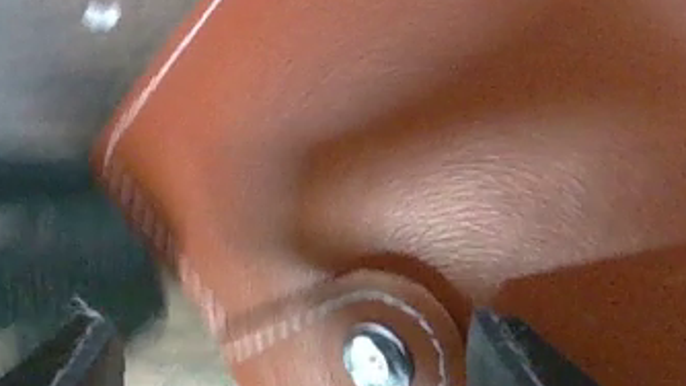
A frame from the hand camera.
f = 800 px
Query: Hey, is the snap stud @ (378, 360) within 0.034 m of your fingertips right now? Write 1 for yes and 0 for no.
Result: 1
